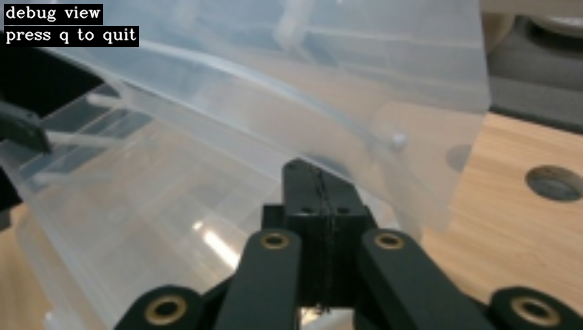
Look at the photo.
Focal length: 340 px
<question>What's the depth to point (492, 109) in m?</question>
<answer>1.350</answer>
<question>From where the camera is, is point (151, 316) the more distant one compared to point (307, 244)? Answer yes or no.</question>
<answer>No</answer>
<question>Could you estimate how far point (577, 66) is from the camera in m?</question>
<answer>1.393</answer>
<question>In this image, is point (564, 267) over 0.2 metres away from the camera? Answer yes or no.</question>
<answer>Yes</answer>
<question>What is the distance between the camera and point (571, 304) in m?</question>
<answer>0.264</answer>
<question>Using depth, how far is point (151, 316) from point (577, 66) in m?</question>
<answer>1.827</answer>
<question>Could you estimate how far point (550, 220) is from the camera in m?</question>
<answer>0.316</answer>
